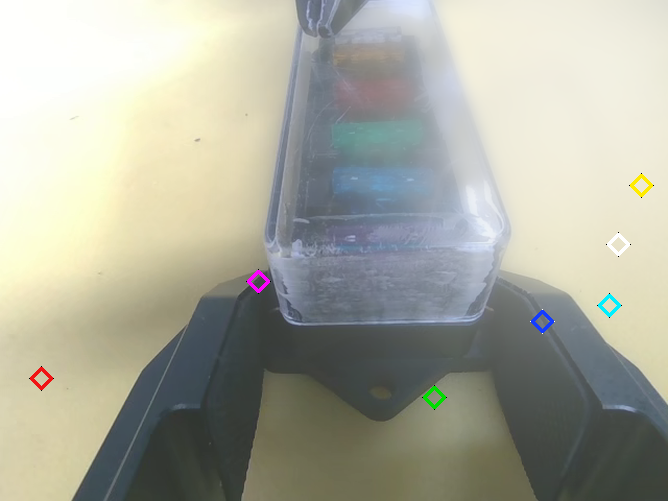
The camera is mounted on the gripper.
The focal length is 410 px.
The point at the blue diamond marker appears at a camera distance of 7 cm.
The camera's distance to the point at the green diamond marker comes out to 9 cm.
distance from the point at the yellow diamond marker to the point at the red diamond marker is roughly 16 cm
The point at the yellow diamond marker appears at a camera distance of 11 cm.
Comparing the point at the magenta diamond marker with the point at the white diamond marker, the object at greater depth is the point at the white diamond marker.
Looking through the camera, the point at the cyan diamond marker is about 10 cm away.
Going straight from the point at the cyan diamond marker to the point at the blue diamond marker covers 4 cm.
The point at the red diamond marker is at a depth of 10 cm.
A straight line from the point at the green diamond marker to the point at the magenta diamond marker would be 4 cm long.
